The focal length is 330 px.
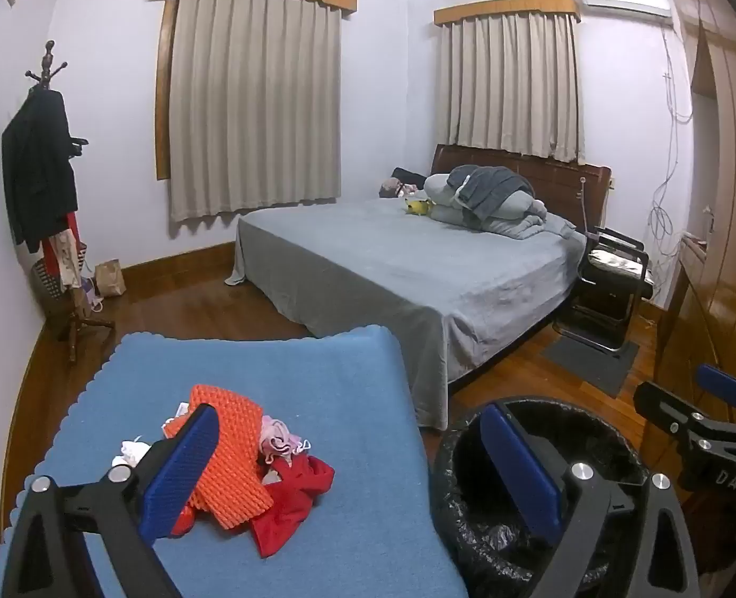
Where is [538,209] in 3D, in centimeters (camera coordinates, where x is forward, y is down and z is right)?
(182.7, -58.0, 110.1)

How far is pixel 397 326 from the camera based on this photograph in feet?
3.491

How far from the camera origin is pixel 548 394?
3.940ft

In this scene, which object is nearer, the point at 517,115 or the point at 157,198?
the point at 157,198

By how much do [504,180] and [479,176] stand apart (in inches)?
5.96

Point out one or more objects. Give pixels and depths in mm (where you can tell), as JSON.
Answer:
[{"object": "coat stand", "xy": [47, 63]}, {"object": "grey cover", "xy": [402, 279], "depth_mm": 1101}, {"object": "orange foam net", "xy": [230, 454]}, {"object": "black chair", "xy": [609, 289], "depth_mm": 1398}, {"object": "red wrapper", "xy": [291, 504], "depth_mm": 285}, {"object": "blue-covered table", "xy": [328, 374], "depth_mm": 545}]

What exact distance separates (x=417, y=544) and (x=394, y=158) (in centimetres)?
352.3

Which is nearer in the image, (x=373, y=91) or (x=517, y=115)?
(x=517, y=115)

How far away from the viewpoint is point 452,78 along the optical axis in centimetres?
254.8

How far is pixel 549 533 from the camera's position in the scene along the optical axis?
5.7cm

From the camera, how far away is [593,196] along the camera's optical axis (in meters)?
1.955

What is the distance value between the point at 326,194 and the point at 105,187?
6.366ft

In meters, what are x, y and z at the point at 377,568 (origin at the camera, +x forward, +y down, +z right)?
(0.247, 0.274, 0.014)

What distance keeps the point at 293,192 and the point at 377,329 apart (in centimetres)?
232.3

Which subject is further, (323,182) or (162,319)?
(323,182)

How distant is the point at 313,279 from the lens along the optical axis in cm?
144.4

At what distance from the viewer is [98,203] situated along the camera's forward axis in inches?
66.27

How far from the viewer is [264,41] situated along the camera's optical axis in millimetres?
1914
